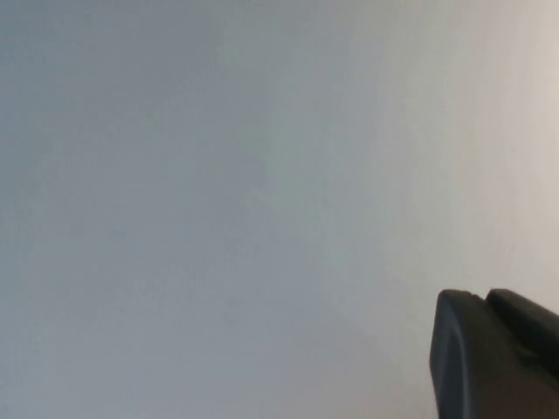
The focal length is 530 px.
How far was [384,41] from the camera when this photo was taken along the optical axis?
34.8 cm

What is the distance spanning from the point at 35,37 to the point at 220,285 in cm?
18.2

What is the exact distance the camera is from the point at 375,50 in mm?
347

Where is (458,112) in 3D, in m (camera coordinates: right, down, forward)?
(0.123, -0.074, 0.360)

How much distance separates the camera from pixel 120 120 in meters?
0.32

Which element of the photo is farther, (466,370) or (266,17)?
(266,17)

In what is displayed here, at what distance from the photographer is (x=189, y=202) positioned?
1.083 ft

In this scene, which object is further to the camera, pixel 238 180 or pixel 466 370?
pixel 238 180

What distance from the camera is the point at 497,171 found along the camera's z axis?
0.37m

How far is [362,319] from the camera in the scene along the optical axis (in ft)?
1.17

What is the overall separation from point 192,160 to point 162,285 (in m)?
0.08

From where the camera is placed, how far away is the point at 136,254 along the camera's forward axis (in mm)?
327

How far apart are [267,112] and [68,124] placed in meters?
0.12

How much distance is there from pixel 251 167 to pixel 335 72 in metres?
0.08

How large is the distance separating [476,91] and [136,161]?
0.23m

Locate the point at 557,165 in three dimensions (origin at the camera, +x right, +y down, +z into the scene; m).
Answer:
(0.197, -0.039, 0.374)

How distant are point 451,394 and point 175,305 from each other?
25.3 cm

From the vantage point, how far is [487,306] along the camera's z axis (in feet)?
0.33

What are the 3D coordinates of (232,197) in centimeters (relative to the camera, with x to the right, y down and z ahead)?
(-2.8, -1.5, 33.5)

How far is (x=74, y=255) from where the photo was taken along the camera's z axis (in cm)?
32.1
